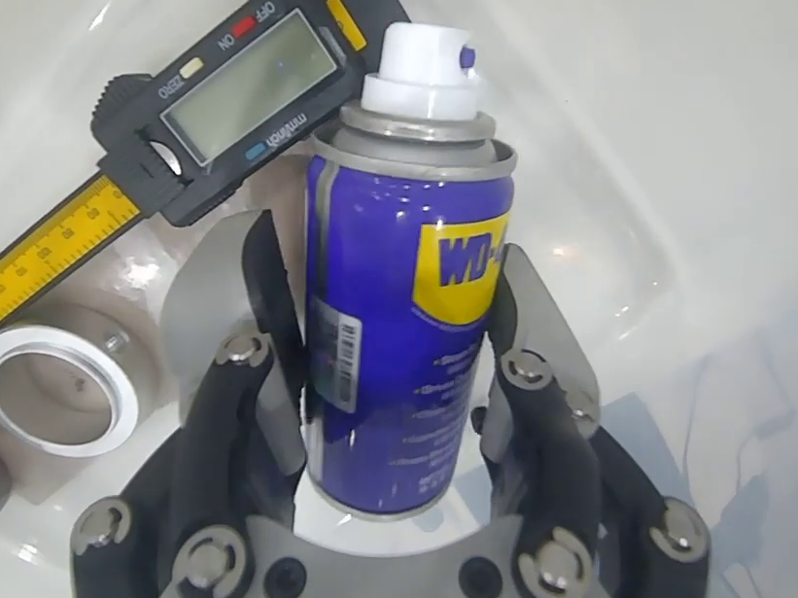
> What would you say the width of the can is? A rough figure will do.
Approx. 4cm.
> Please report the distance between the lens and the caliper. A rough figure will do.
Approx. 11cm.
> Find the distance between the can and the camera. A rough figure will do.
Approx. 10cm.
